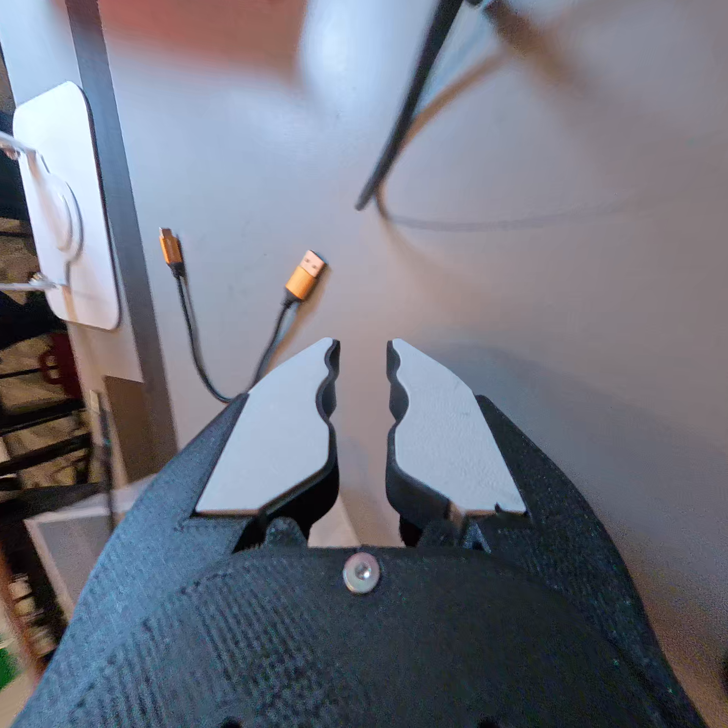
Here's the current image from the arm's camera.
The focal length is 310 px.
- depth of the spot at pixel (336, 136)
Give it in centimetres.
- I'd say 18cm.
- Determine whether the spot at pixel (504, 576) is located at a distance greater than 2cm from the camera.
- yes
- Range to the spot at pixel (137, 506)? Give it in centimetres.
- Around 6cm.
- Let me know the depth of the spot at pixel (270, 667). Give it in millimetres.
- Approximately 40mm.
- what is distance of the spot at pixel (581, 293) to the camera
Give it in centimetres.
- I'd say 14cm.
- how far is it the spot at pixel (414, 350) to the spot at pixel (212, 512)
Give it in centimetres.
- Best guess: 8cm.
